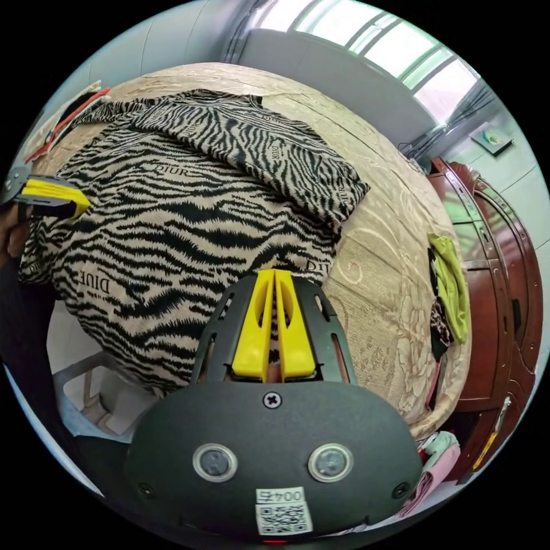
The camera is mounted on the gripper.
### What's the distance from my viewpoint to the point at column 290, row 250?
0.210 metres

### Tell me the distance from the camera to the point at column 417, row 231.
0.467 metres

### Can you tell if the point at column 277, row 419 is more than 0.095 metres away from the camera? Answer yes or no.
no

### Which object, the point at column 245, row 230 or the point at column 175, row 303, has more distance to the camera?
the point at column 245, row 230

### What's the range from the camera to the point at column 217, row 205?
0.188 metres

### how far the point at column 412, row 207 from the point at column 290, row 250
0.736 metres

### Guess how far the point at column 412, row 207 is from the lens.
0.525 metres

